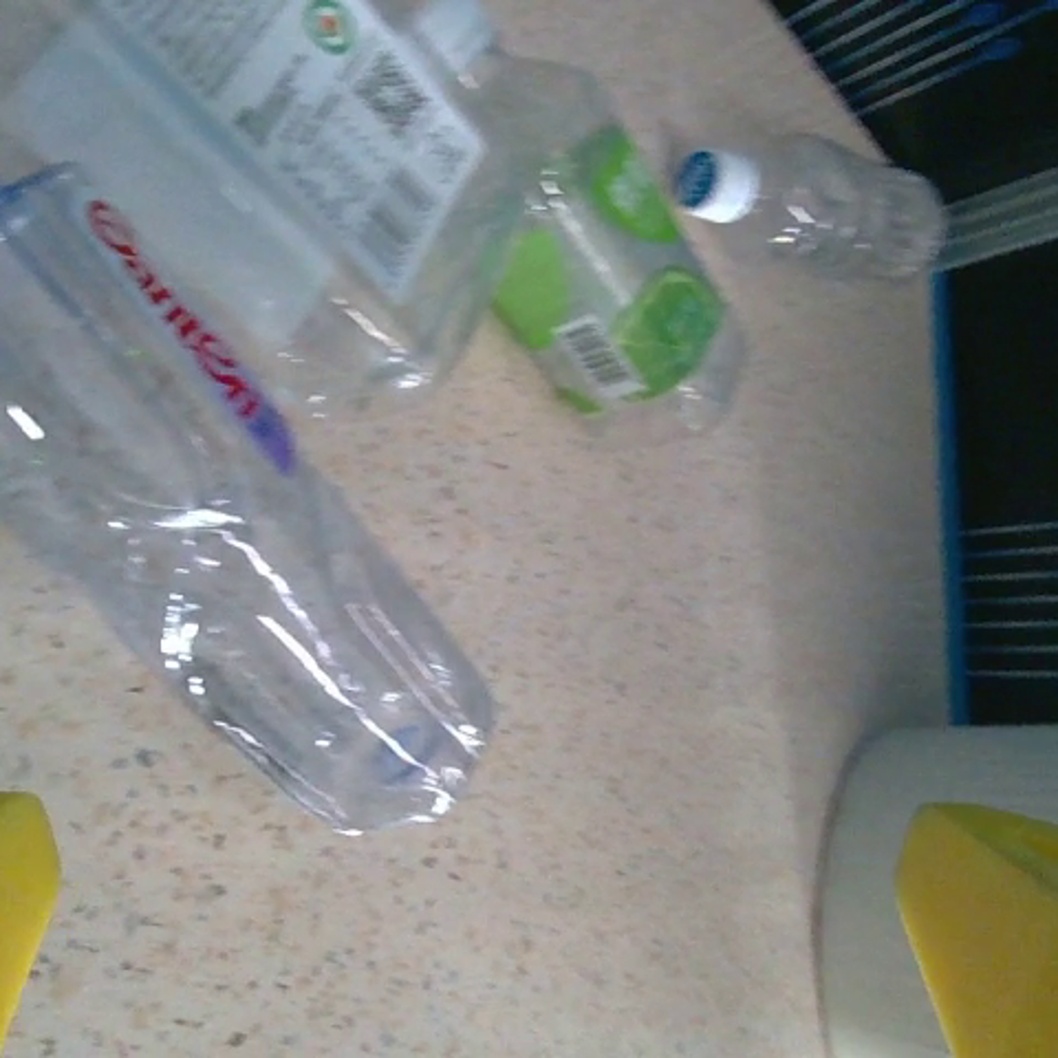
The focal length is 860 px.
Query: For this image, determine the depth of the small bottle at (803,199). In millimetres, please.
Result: It's about 392 mm away.
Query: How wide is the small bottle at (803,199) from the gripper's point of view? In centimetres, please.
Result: Approximately 5.4 cm.
